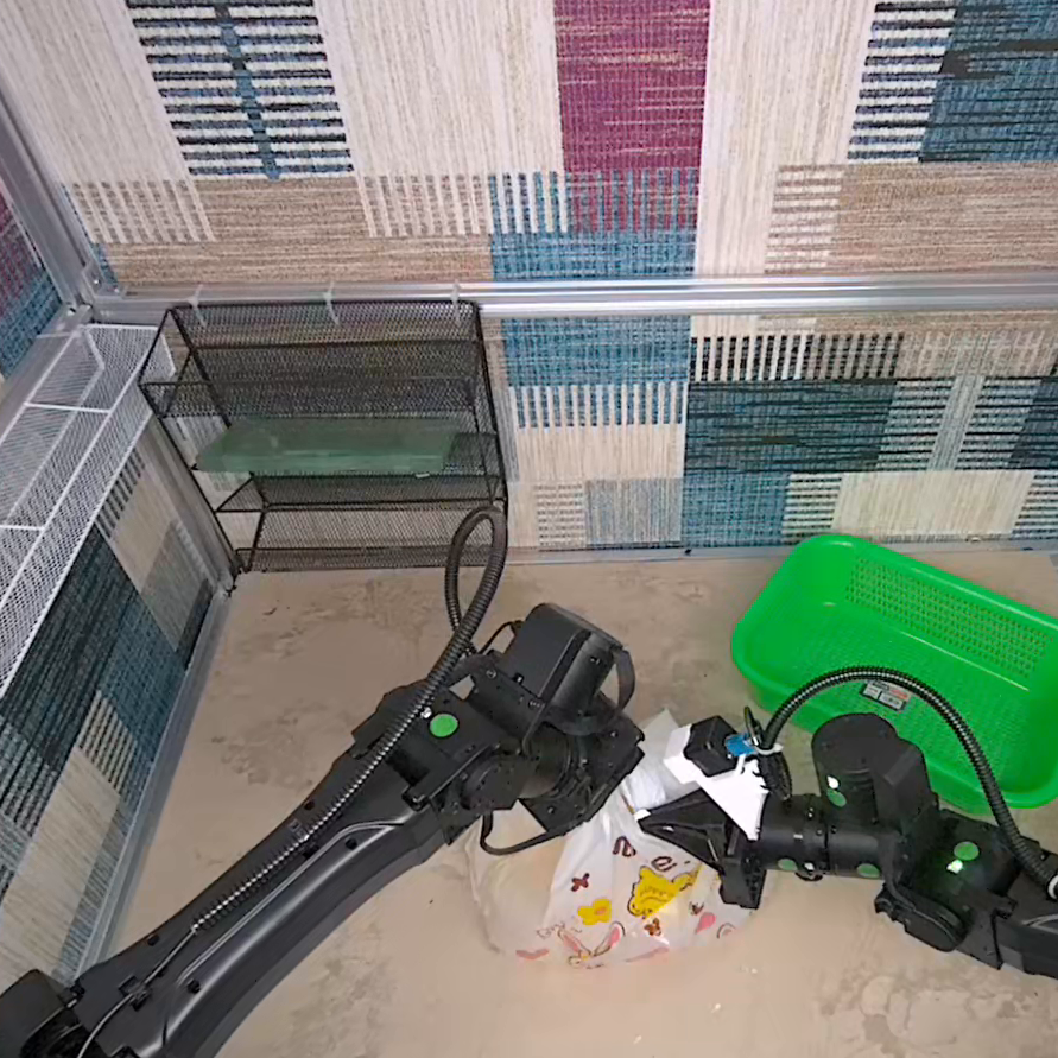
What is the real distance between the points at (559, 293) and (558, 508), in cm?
30.8
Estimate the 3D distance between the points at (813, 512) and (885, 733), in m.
0.684
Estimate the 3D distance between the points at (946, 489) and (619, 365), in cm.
47.9
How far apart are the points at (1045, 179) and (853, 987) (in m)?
0.812
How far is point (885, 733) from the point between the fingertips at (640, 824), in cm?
22.3
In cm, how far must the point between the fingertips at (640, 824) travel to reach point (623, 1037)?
25.0
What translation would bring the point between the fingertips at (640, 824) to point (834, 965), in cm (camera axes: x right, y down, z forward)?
19.1, 16.8, 15.0
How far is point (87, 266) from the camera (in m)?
0.920
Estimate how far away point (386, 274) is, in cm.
95.0
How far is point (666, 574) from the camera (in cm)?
122.0
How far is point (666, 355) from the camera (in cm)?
105.0
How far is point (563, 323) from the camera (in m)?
1.010
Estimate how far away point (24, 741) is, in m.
0.857
